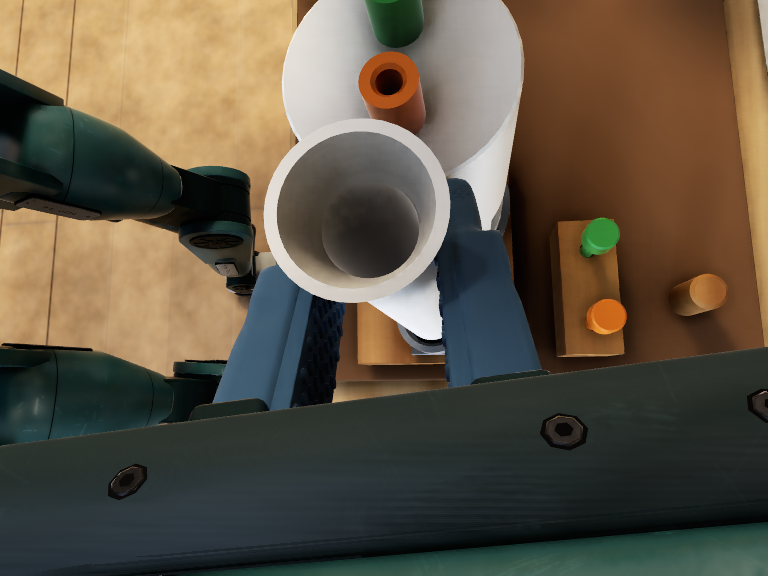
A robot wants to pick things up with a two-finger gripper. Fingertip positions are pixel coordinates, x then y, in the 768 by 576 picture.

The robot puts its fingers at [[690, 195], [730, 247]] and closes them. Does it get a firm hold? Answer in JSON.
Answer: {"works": false, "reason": "misses"}

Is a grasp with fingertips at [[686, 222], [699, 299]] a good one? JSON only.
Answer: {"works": false, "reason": "finger_hits_object"}

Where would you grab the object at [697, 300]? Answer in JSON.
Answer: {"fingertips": [[674, 264], [706, 332]]}

